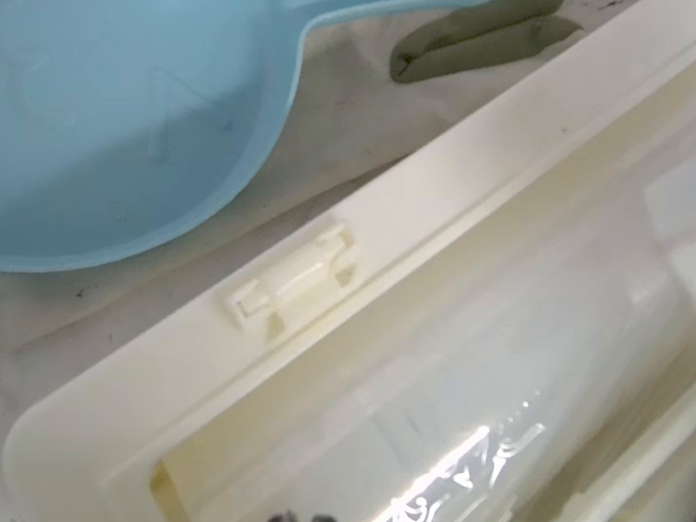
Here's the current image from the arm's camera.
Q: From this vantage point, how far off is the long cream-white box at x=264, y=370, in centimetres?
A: 10.0 cm.
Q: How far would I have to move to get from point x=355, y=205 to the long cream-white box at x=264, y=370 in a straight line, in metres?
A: 0.034 m.
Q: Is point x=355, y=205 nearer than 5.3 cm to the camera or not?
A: Nope.
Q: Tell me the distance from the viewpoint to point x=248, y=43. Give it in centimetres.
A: 17.6 cm.
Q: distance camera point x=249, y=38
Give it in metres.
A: 0.176 m.
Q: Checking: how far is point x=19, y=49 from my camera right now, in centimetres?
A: 16.9 cm.
